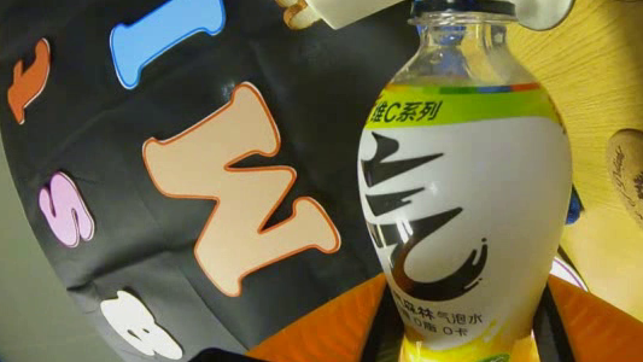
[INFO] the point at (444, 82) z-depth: 8.4 cm
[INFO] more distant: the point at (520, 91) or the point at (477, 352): The point at (477, 352)
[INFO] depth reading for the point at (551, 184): 7.8 cm
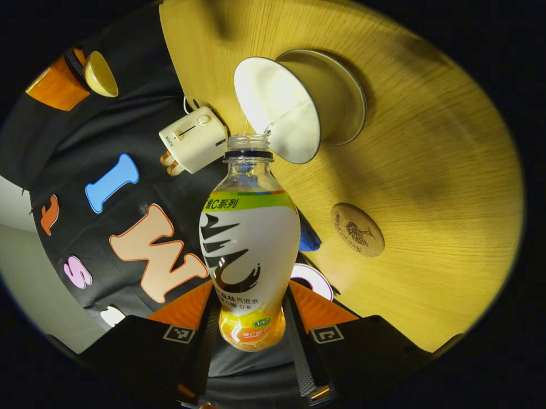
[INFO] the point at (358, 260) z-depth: 28.7 cm
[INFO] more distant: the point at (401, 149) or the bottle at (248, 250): The point at (401, 149)
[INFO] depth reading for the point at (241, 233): 8.0 cm
